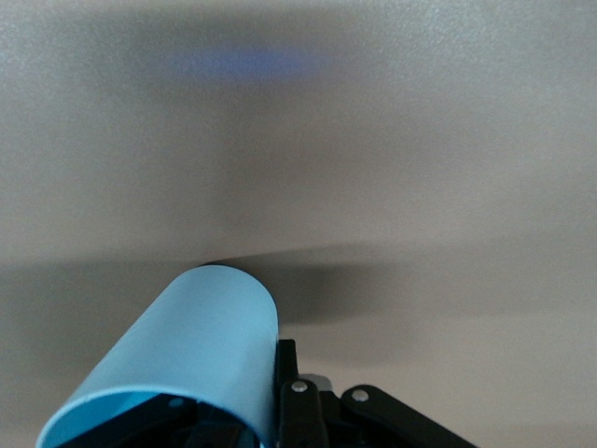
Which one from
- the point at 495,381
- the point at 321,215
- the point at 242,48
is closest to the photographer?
the point at 242,48

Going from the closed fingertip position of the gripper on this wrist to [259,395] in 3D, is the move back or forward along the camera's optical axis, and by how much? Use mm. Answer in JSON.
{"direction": "back", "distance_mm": 51}

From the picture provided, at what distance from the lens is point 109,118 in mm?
142

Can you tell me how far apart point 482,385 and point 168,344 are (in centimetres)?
18.1

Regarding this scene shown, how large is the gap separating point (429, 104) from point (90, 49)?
12.7 centimetres

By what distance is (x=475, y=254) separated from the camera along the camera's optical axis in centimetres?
16.5

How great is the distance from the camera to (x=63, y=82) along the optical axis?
0.447 ft

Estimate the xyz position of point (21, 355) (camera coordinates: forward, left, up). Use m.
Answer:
(0.208, 0.162, -0.075)

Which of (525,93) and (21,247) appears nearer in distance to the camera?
(525,93)

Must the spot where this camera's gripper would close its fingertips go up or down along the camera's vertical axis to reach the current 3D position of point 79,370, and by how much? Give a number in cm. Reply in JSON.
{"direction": "down", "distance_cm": 2.6}

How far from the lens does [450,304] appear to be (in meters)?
0.180

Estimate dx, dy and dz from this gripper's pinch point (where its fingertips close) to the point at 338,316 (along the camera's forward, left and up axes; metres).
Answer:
(0.022, -0.030, 0.013)

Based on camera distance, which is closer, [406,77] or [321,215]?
[406,77]

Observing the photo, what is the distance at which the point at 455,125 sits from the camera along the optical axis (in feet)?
0.455

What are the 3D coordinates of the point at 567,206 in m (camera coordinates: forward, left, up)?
(0.153, -0.114, 0.008)

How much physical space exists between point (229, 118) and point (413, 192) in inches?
3.20

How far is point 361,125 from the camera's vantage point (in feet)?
0.459

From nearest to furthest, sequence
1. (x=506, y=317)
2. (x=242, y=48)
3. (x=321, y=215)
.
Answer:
(x=242, y=48), (x=321, y=215), (x=506, y=317)

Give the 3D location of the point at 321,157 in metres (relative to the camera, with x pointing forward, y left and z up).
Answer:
(0.147, -0.008, 0.028)

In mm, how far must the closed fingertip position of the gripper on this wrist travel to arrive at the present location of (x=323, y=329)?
35

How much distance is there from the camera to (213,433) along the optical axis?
88 mm

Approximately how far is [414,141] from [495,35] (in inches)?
1.73

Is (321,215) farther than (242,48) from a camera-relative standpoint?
Yes

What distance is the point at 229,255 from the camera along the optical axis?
0.170 metres

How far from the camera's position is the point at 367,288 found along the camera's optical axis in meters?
0.177

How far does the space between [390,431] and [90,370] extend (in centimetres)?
19.2

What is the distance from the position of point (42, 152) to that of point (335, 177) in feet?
0.404
